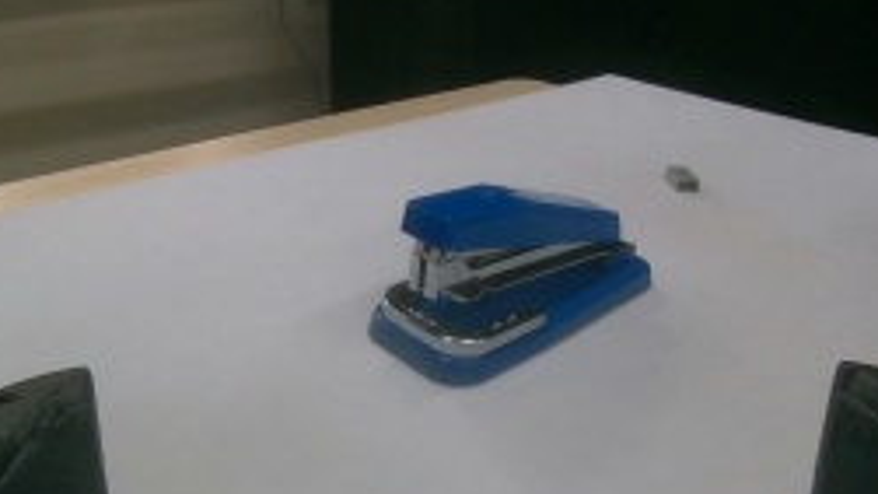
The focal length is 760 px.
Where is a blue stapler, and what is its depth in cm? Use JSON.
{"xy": [526, 268], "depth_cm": 30.3}
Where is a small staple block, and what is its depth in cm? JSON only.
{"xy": [683, 180], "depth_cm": 45.5}
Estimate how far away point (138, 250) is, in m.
0.360
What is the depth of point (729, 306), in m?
0.336
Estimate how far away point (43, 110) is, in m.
1.415
